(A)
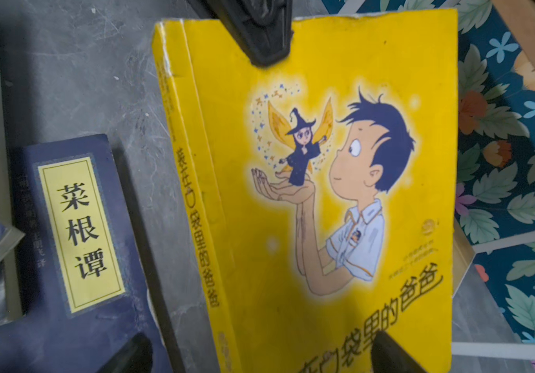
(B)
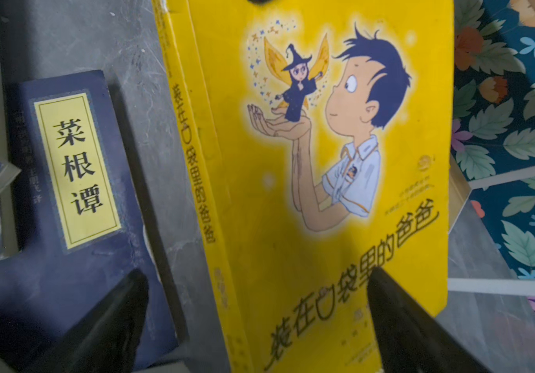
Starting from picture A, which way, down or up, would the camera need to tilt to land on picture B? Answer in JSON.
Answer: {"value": "down"}
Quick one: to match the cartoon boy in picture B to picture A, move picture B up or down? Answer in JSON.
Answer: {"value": "down"}
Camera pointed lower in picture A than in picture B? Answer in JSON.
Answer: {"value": "no"}
